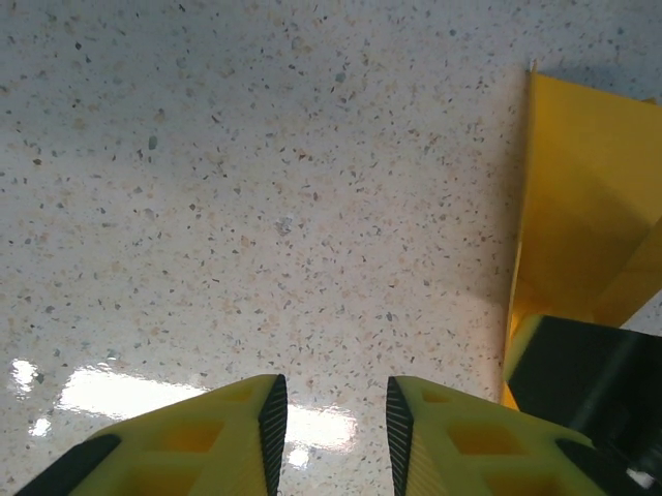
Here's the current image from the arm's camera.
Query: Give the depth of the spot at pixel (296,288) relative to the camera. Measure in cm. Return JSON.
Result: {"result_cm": 19.0}
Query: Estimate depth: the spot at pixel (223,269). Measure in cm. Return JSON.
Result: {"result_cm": 17.8}
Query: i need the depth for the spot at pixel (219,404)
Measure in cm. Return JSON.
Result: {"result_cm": 7.3}
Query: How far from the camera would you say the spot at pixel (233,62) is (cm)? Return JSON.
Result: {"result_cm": 16.6}
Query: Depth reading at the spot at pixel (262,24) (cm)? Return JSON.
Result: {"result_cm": 16.7}
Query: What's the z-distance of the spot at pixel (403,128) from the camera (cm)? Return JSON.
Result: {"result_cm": 19.4}
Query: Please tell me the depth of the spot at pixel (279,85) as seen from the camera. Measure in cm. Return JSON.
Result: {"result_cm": 17.3}
